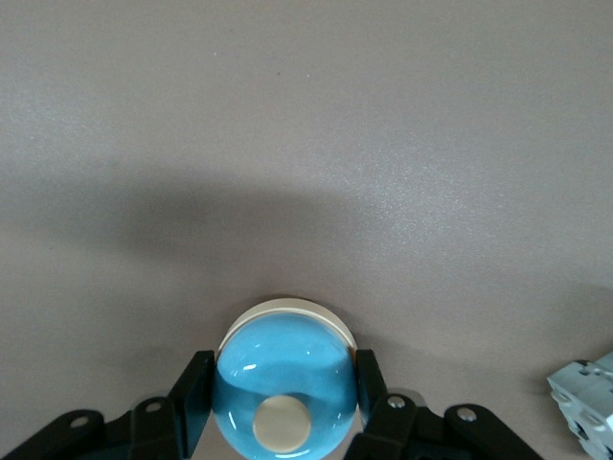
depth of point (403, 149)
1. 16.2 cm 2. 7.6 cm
1
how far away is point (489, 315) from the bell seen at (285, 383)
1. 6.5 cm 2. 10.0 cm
2
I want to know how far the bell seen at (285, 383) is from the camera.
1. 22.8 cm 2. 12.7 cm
2
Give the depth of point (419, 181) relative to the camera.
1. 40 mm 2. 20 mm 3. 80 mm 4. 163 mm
4
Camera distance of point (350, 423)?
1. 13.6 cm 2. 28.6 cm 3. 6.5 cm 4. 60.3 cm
1
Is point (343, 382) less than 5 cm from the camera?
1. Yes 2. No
2
